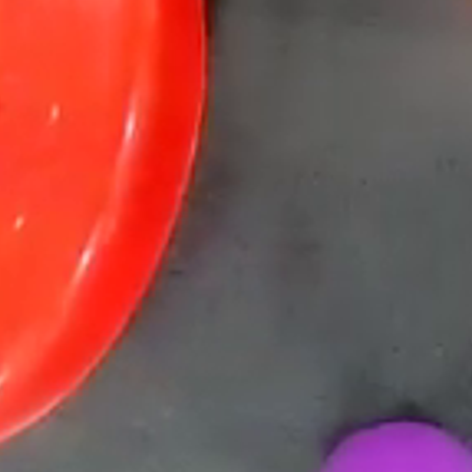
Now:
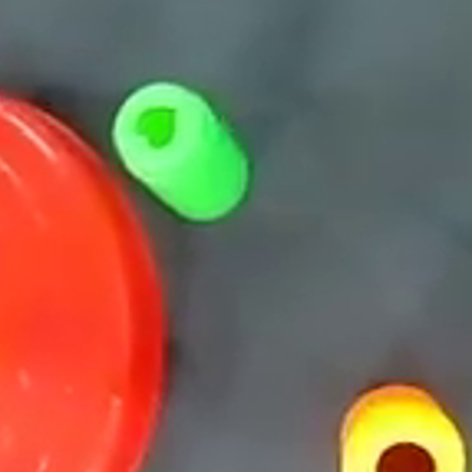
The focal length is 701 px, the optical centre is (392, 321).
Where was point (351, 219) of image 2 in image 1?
out of view
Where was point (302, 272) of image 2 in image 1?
out of view
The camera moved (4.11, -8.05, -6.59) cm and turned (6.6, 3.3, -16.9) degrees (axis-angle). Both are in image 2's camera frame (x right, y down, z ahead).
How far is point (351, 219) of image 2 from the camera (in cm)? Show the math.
In image 1: out of view, so can't triangulate
Depth by eye ≈ 20.7 cm
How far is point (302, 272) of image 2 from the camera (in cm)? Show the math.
In image 1: out of view, so can't triangulate
Depth by eye ≈ 20.6 cm
